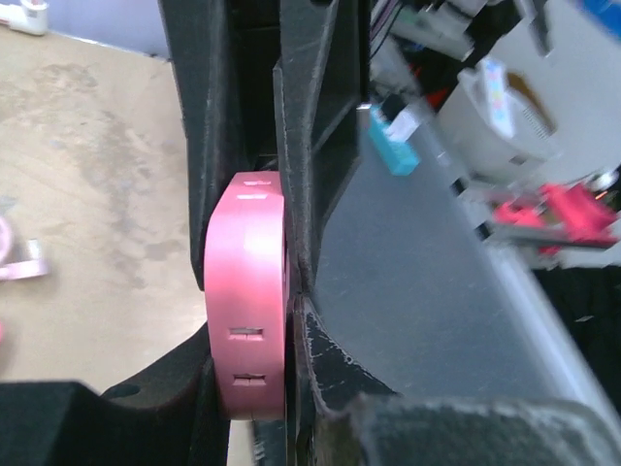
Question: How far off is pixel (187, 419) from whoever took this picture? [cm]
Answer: Around 6.7 cm.

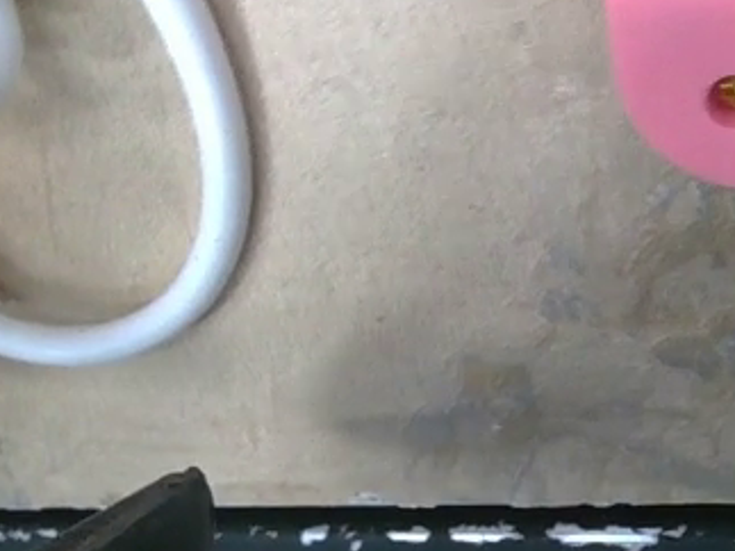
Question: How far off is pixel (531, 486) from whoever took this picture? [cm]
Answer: Around 16.2 cm.

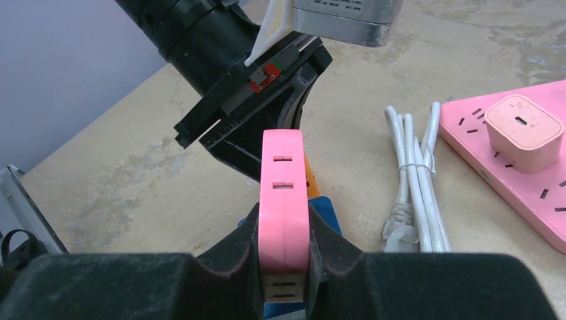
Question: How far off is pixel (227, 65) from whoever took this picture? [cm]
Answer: Around 16.7 cm.

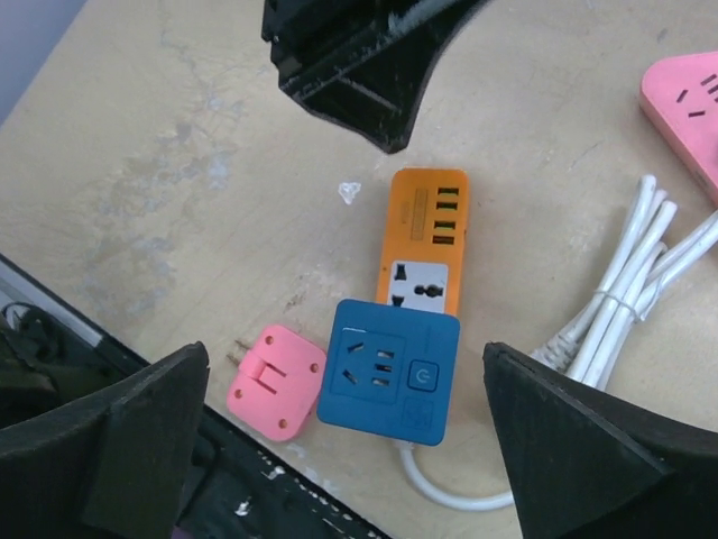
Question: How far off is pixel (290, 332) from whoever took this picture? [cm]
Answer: Around 31.6 cm.

